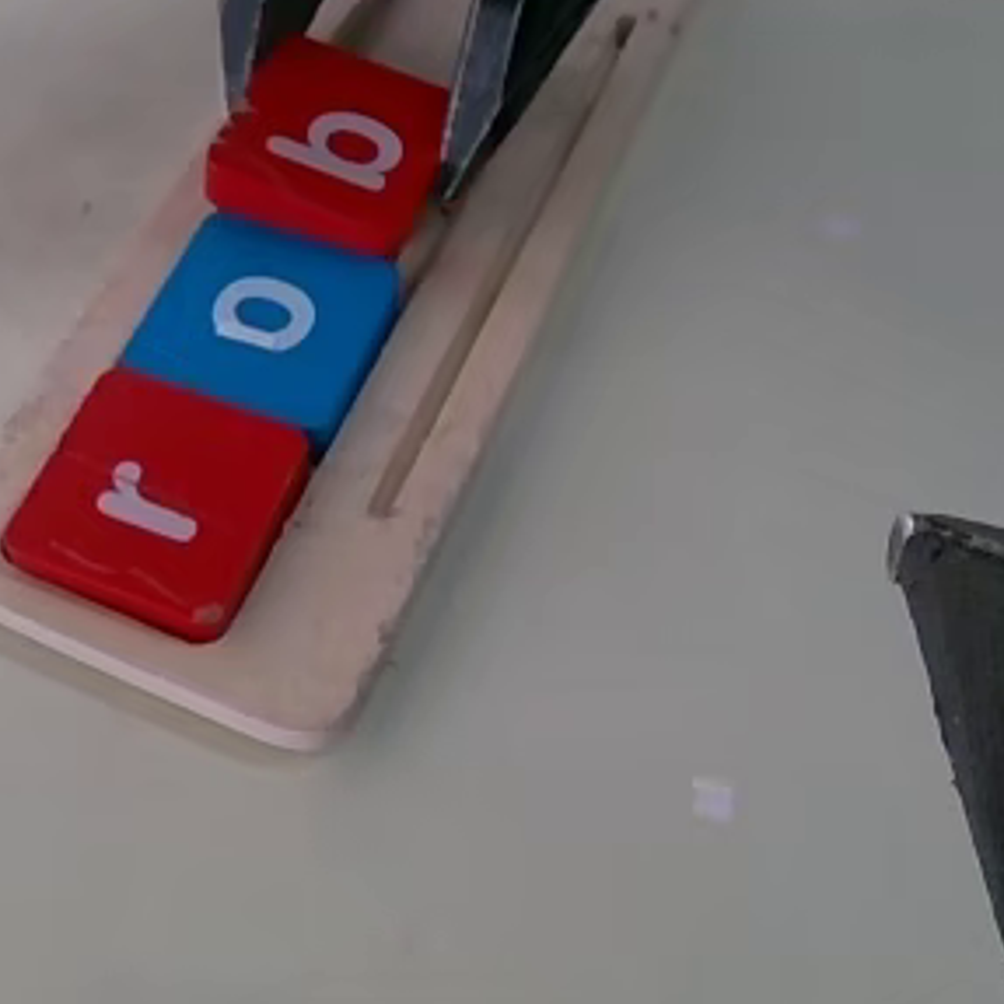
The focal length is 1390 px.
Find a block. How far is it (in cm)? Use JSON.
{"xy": [267, 320], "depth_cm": 19.9}
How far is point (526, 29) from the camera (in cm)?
19.8
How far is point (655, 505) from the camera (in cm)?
19.6
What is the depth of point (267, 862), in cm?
17.0
